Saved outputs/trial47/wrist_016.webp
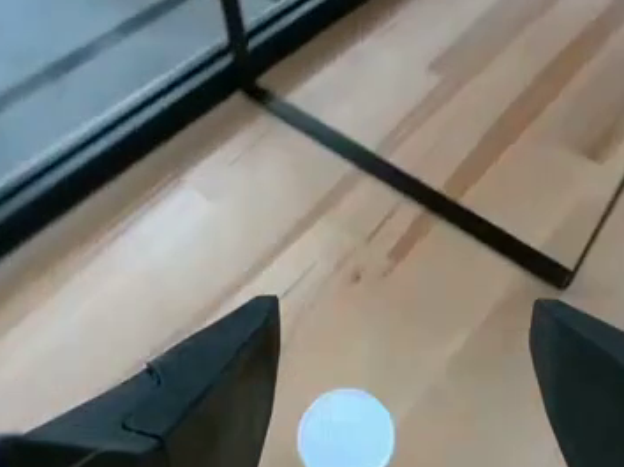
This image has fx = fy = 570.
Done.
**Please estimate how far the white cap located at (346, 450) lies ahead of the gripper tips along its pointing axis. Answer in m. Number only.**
0.023

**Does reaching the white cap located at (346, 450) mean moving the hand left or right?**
left

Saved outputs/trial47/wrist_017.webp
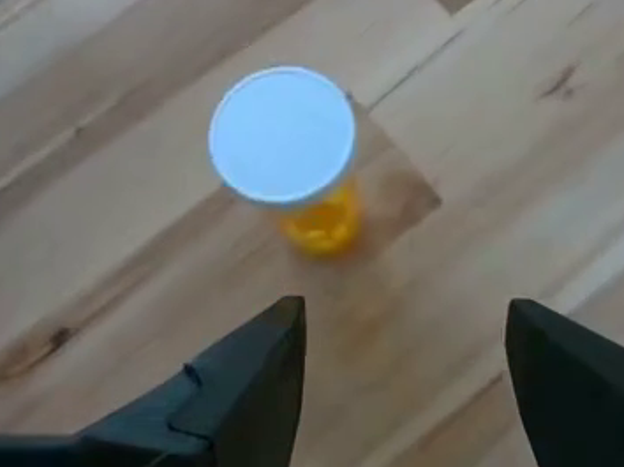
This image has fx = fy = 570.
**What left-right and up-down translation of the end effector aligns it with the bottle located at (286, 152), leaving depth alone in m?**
left by 0.024; up by 0.034

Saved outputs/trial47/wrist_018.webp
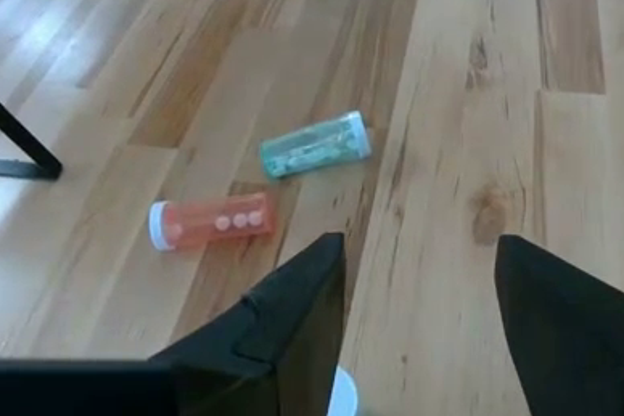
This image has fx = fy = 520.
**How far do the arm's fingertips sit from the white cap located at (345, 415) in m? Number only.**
0.096

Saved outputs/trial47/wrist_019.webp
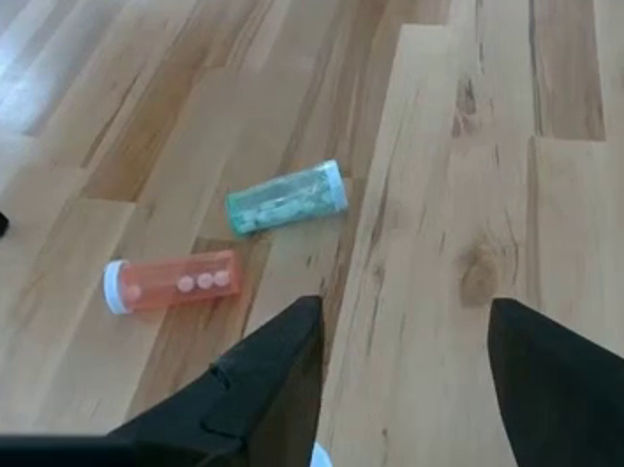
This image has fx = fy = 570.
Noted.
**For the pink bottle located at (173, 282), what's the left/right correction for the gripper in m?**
left by 0.106

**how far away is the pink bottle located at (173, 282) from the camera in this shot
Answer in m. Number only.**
0.283

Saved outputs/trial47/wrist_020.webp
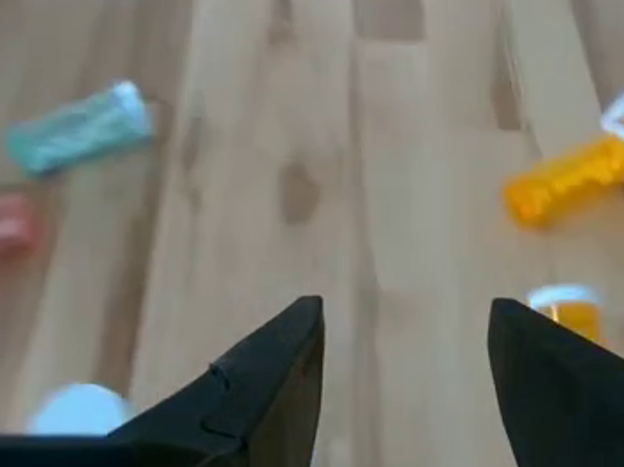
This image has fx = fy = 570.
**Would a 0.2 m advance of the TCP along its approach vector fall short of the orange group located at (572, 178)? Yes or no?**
no

